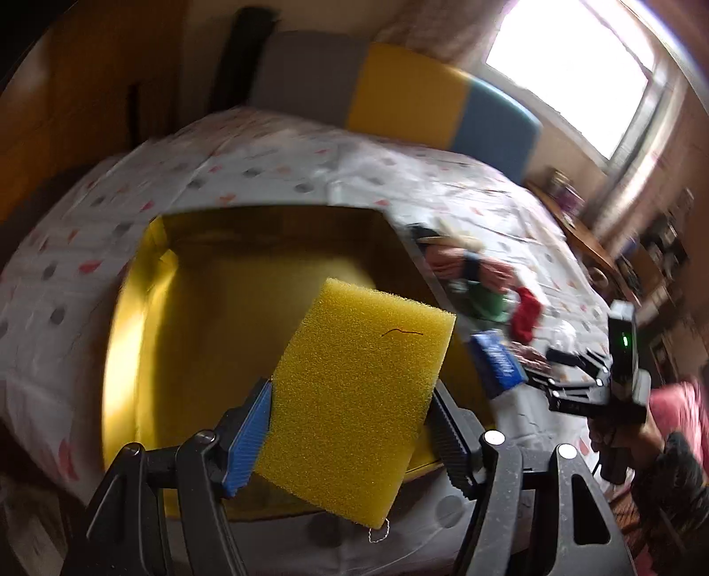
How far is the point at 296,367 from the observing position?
11.2 cm

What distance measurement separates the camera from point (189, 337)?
0.211 m

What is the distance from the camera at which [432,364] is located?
0.345 feet

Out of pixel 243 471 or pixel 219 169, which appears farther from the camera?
pixel 219 169

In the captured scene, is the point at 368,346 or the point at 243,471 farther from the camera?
the point at 368,346

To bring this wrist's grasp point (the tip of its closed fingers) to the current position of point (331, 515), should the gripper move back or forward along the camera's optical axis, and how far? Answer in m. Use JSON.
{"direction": "forward", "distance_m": 0.026}

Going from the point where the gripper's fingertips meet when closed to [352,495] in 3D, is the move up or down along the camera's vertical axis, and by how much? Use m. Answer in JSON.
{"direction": "down", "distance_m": 0.036}

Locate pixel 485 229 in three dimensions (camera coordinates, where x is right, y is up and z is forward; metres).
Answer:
(0.293, 0.170, 0.513)

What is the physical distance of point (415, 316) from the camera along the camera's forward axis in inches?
4.62

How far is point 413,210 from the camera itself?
0.455 meters

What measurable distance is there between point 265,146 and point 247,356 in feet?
1.479

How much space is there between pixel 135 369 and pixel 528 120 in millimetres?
1326

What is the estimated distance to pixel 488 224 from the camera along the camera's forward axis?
0.538 meters

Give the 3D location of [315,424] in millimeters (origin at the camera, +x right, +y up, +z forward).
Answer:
(-13, -45, 99)

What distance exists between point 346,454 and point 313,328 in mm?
56

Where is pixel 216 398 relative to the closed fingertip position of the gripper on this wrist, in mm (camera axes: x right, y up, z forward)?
(-104, -36, 58)

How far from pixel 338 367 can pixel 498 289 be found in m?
0.272

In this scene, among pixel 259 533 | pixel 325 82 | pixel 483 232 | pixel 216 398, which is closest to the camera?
pixel 259 533

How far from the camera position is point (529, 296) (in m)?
0.337

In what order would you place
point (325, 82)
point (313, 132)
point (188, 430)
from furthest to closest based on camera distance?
point (325, 82) → point (313, 132) → point (188, 430)

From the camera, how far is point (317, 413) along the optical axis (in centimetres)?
10.1

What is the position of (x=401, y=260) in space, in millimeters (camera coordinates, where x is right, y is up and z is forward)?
(57, 53, 290)

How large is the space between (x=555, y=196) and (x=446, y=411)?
65.05 inches

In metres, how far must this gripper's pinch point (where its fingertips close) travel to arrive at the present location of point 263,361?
0.114

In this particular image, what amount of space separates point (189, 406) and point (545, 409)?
0.390 meters

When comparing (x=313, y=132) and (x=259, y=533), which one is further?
(x=313, y=132)

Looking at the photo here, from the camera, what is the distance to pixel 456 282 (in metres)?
0.352
